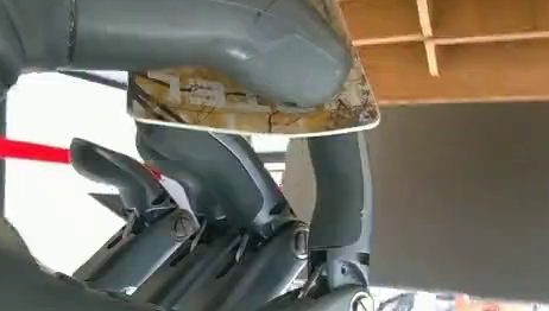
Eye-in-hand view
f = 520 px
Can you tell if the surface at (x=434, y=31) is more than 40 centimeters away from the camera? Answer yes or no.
No
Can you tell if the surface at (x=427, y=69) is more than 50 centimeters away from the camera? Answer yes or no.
No
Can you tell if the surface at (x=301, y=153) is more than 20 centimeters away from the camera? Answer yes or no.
Yes
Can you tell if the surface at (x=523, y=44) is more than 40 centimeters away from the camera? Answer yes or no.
No
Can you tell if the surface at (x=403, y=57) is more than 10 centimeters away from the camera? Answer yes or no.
Yes
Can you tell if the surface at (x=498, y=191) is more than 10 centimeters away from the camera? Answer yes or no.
Yes
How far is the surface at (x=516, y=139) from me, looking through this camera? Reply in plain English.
Depth: 27.8 centimeters.
